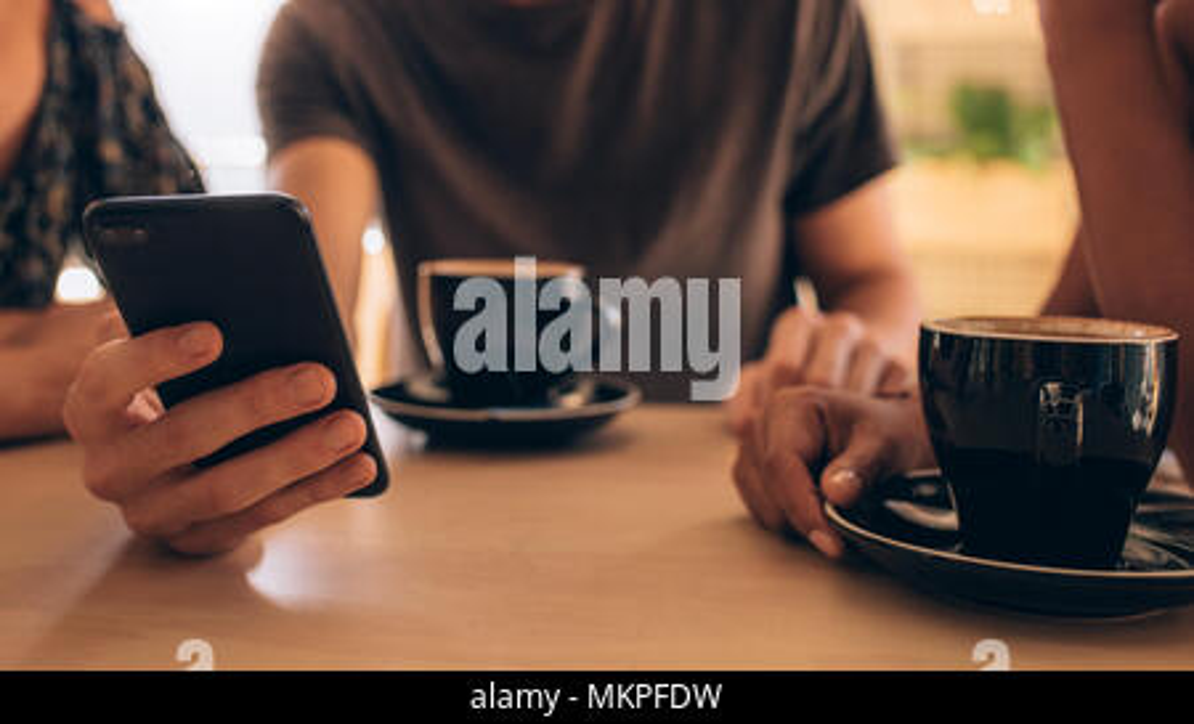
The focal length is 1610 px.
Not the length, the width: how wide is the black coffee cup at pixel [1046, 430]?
8.1cm
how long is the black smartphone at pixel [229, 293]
About 13.2cm, I think.
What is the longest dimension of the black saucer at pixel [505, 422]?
close to 12.4cm
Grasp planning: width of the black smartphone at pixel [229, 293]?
Looks like 8.0cm.
